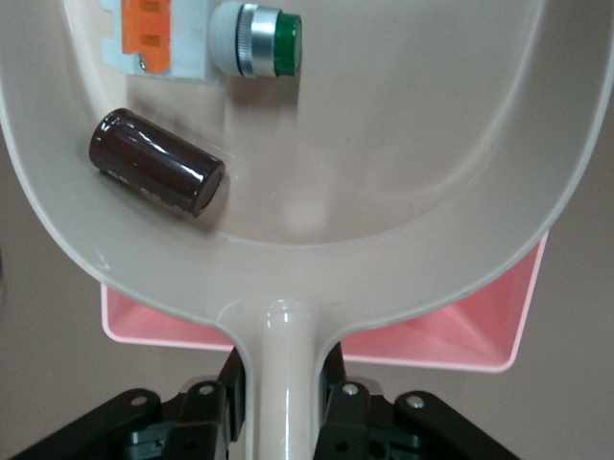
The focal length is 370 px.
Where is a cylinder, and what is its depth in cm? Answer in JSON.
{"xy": [135, 150], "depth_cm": 16.1}
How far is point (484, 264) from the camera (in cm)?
13.9
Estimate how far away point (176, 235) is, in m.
0.177
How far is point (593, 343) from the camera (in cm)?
40.2
